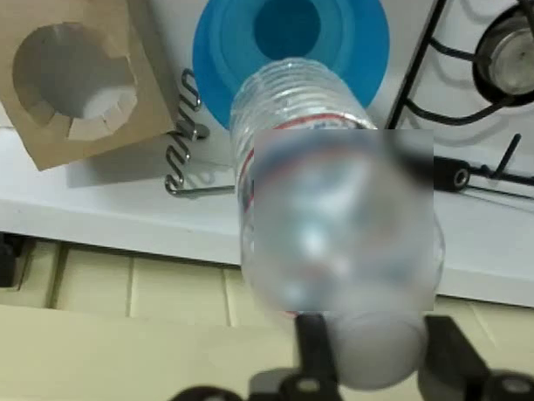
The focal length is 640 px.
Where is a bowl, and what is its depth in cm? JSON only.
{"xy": [226, 51], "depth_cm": 40.9}
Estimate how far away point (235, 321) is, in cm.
54.0
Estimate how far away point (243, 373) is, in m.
0.46
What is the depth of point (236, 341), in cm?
49.2
